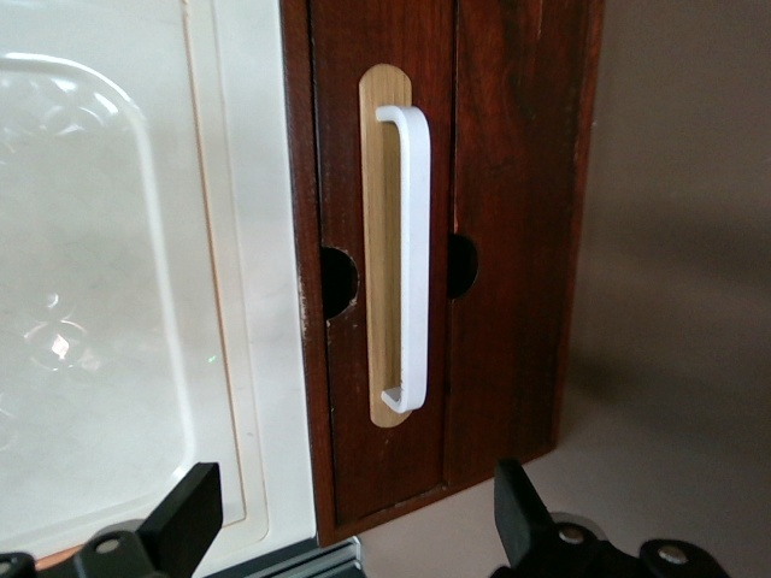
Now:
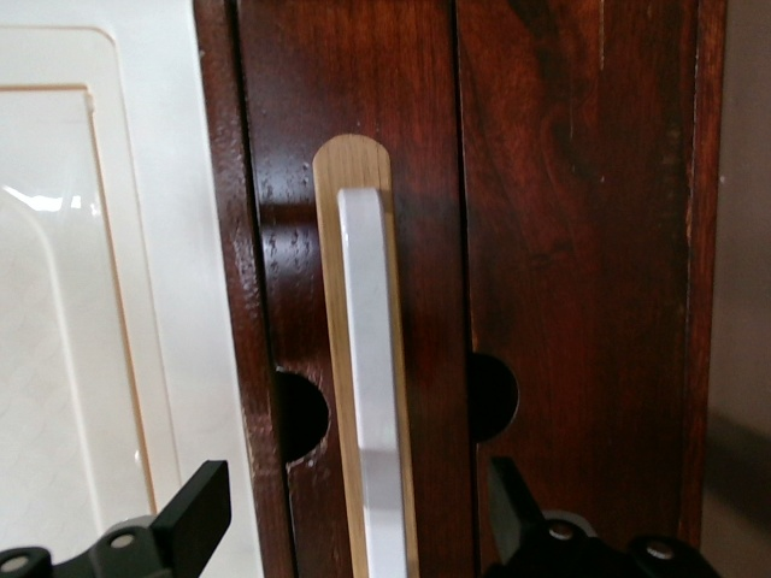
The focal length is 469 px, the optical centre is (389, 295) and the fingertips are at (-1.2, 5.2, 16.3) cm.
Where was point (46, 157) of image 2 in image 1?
[144, 49]
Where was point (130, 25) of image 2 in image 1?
out of view
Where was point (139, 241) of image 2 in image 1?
[222, 135]
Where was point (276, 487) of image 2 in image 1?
[320, 337]
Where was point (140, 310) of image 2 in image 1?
[221, 195]
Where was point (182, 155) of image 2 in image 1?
[260, 64]
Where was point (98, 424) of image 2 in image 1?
[181, 294]
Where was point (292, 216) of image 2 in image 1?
[340, 124]
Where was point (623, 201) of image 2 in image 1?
[544, 133]
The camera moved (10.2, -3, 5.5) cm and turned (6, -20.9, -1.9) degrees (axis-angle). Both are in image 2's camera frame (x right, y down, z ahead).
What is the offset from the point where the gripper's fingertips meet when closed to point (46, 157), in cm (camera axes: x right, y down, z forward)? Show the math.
Match in image 1: (144, 49)
Lens distortion: small
With the camera's turn undone = (144, 49) rotated by (-6, 20.9, 1.9) degrees = (346, 126)
Parallax in x = 346 − 46 = 300 px
Pixels from centre = 346 − 389 = -43 px
Depth = (focal length × move right − pixels from centre × move ahead) ÷ parallax = (469 × 10.2 − (-43) × 5.5) ÷ 300 = (4783.8 − (-236.5)) ÷ 300 = 5020.3 ÷ 300 = 16.7 cm
Right of the camera = (x − centre x) × depth ÷ focal length = (46 − 389) × 16.7 ÷ 469 = -12.2 cm
Down from the camera = (y − centre y) × depth ÷ focal length = (157 − 295) × 16.7 ÷ 469 = -4.9 cm
Offset = (right, down, depth) − fingertips = (-12.2, -4.9, 16.7) − (-1.2, 5.2, 16.3) = (-11.0, -10.1, 0.4) cm
Is that point where the fingertips would close? no
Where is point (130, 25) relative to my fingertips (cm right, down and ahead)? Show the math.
Match in image 1: out of view, so can't triangulate
Depth by eye ≈ 16.2 cm
Right of the camera = (x − centre x) × depth ÷ focal length = (130 − 389) × 16.2 ÷ 469 = -8.9 cm
Down from the camera = (y − centre y) × depth ÷ focal length = (25 − 295) × 16.2 ÷ 469 = -9.3 cm
Offset = (right, down, depth) − fingertips = (-8.9, -9.3, 16.2) − (-1.2, 5.2, 16.3) = (-7.7, -14.5, -0.1) cm
Is that point where the fingertips would close? no
